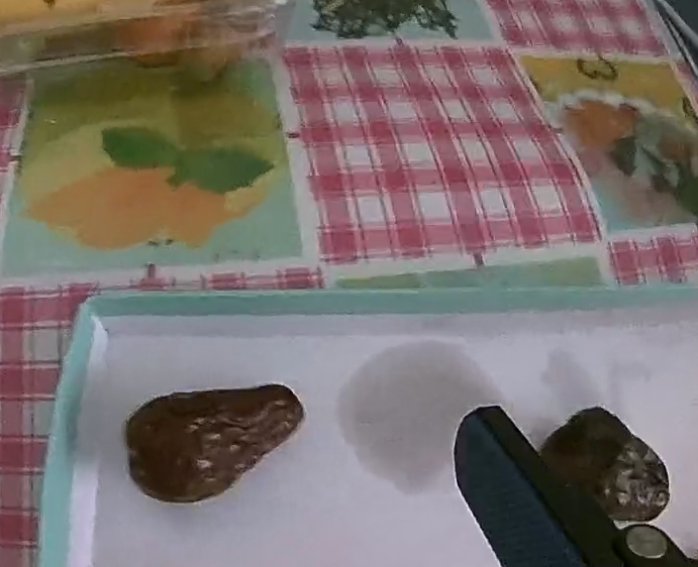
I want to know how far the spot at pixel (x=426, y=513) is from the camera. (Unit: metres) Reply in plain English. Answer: From where the picture was taken, the spot at pixel (x=426, y=513) is about 0.197m away.
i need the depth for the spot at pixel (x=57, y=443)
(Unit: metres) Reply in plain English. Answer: The spot at pixel (x=57, y=443) lies at roughly 0.159m from the camera.
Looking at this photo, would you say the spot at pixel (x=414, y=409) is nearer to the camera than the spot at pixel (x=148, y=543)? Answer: nope
